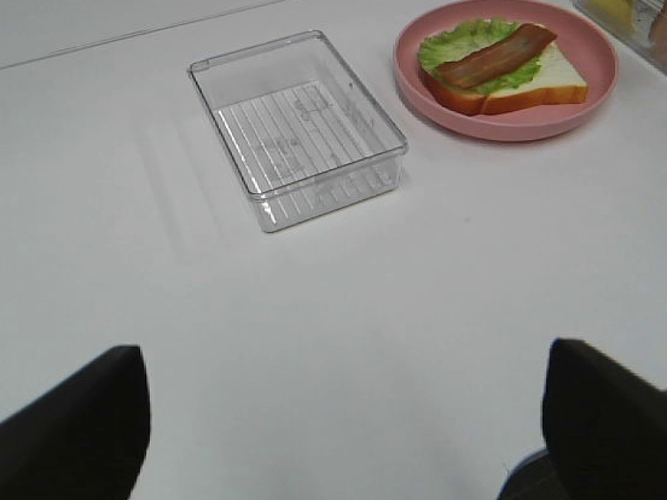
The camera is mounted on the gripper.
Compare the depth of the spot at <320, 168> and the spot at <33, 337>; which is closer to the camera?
spot at <33, 337>

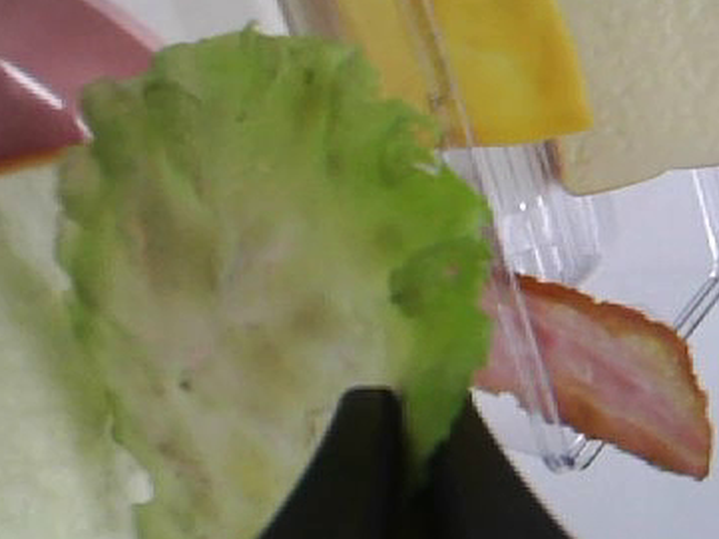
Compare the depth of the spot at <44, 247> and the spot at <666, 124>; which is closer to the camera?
spot at <44, 247>

